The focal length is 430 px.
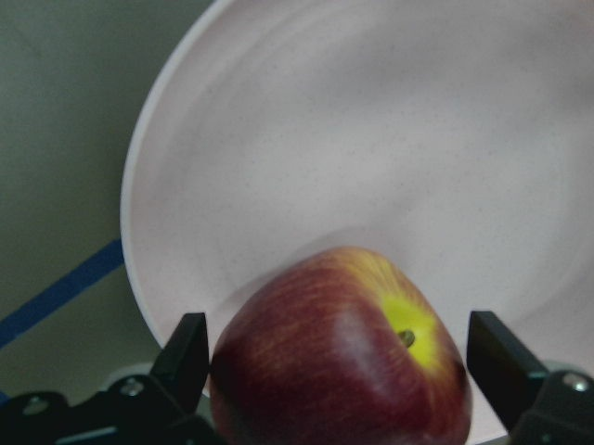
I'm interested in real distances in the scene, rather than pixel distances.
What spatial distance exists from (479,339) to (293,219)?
0.244ft

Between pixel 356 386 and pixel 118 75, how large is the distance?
122 millimetres

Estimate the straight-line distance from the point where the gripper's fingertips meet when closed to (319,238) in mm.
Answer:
33

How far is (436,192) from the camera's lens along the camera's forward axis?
0.161 metres

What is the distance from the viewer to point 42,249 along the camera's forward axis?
16.9 cm

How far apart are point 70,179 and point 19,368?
0.322ft

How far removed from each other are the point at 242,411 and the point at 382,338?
0.148 ft

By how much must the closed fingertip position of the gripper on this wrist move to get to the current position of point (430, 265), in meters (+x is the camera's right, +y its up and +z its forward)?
(0.038, 0.021, 0.014)

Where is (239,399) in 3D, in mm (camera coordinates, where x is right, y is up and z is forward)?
(-19, -52, 125)

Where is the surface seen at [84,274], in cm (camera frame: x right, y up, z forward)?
(-8.8, -2.2, 17.4)

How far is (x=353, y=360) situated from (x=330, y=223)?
0.059 metres

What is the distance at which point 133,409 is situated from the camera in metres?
0.094

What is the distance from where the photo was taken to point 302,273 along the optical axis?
0.145m

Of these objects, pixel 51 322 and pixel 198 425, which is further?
pixel 51 322

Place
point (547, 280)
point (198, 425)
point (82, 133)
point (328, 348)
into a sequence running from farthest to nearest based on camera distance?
point (547, 280) → point (82, 133) → point (328, 348) → point (198, 425)

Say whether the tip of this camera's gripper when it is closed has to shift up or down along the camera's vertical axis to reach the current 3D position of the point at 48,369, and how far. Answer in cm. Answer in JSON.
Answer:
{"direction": "down", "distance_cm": 2.8}

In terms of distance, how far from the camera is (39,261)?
0.171 metres

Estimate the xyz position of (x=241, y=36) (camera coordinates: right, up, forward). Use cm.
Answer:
(-1.9, 5.4, 12.8)

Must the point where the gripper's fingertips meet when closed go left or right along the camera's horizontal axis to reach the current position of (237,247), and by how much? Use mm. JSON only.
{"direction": "left", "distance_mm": 37}

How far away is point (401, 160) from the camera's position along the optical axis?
0.155 meters

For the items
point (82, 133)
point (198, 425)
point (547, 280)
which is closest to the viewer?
point (198, 425)

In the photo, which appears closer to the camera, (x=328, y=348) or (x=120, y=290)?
(x=328, y=348)

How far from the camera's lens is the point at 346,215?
0.163 meters

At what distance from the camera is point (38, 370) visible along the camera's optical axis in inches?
7.62

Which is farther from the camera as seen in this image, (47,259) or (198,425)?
(47,259)

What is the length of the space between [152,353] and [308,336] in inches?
3.94

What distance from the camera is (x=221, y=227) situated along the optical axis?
0.520ft
